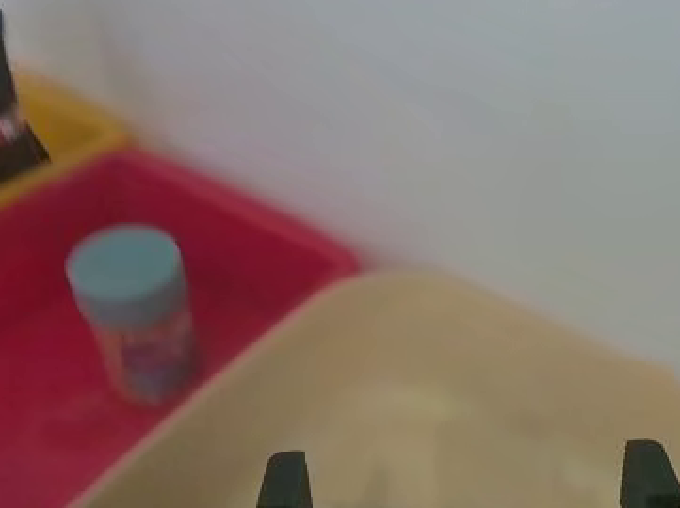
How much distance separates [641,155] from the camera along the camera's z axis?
10.66 inches

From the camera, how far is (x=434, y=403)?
0.378 m

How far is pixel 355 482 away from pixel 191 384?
0.329 feet

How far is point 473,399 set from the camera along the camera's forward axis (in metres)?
0.369

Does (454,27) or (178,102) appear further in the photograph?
(178,102)

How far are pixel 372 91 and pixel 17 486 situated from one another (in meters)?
0.247

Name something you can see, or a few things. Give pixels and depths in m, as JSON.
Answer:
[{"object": "red-and-white sticker", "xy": [4, 125], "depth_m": 0.420}]

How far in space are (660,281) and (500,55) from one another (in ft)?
0.366

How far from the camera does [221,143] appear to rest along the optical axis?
439 millimetres

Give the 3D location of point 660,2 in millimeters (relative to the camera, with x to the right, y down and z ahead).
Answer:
(105, -83, 240)

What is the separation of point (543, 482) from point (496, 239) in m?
0.121

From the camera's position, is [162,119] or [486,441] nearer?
[486,441]

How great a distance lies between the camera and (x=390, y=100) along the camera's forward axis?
1.125 ft

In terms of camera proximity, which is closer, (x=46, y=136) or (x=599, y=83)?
(x=599, y=83)

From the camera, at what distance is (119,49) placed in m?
0.457

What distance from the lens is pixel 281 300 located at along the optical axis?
1.373ft

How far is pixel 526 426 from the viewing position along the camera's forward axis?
0.356 meters

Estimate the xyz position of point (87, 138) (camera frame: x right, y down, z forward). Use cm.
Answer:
(-14.9, -6.8, 47.3)
